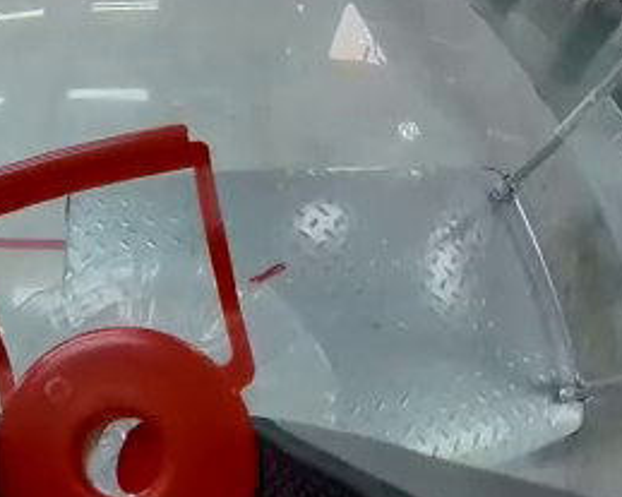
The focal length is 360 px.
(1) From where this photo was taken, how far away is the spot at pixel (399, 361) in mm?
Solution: Estimated at 691 millimetres.
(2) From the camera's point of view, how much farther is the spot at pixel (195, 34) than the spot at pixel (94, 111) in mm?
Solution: I'd say 308 millimetres.
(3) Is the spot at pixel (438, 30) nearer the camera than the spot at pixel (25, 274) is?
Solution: No
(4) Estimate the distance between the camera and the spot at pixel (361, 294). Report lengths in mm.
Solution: Looks like 720 millimetres.
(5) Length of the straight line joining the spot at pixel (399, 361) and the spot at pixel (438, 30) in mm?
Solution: 1487 millimetres
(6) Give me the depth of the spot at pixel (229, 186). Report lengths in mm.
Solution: Depth: 726 millimetres.
